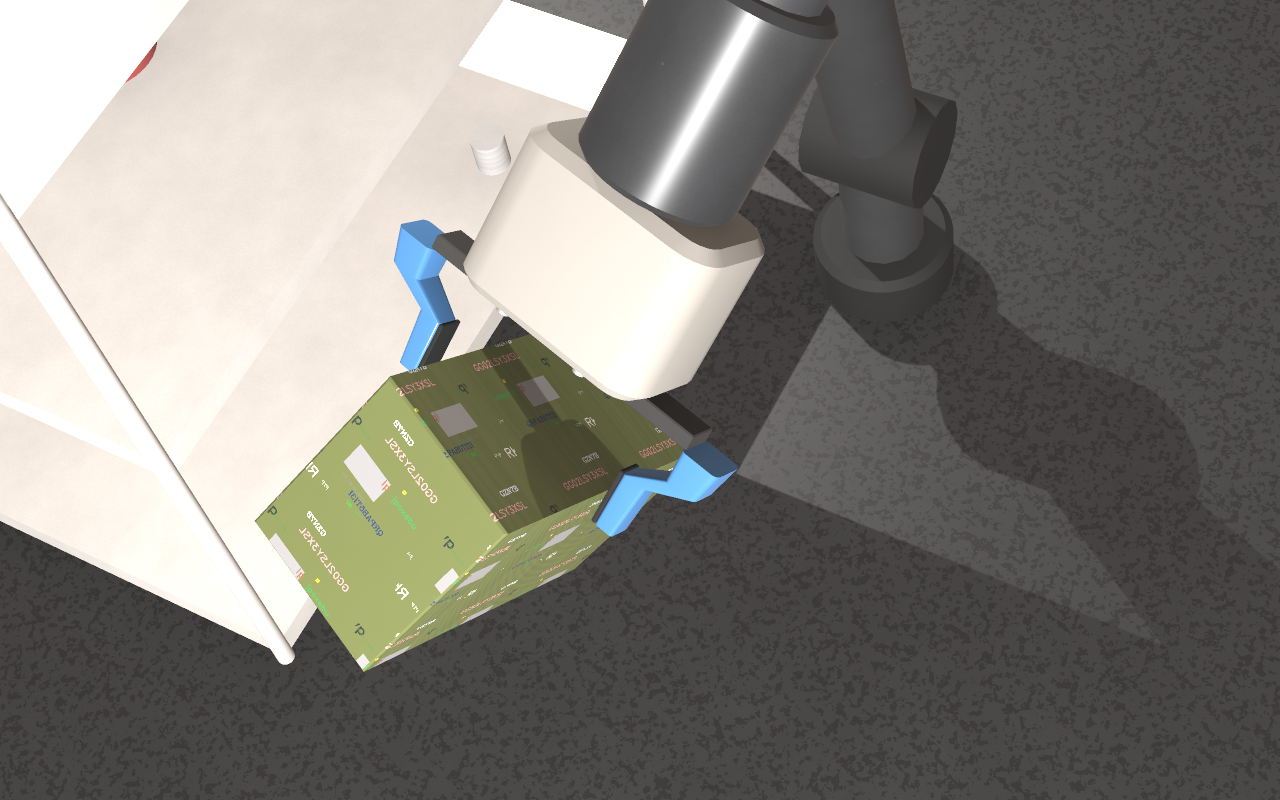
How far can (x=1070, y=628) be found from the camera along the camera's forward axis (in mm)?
998

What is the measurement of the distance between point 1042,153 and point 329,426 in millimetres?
401

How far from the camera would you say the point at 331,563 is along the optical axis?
703 millimetres

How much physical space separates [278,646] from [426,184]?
278 mm

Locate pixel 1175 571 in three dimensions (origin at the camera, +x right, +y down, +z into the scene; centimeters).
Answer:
(25.1, 8.0, 100.6)

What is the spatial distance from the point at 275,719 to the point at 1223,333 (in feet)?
1.649

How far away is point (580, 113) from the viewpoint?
46.19 inches

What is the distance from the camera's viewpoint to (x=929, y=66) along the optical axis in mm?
1178

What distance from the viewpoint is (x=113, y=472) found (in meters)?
1.092

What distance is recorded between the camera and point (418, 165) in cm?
116.9

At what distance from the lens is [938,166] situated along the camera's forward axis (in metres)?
1.022

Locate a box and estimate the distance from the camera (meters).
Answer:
(456, 494), 0.672 meters

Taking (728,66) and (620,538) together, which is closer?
(728,66)

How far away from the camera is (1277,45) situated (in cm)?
115.5

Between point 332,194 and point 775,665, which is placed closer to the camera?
point 332,194

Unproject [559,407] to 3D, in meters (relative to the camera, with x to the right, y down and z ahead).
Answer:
(-0.027, 0.003, 0.730)

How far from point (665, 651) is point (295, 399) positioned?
0.239 metres

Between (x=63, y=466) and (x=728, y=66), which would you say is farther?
(x=63, y=466)
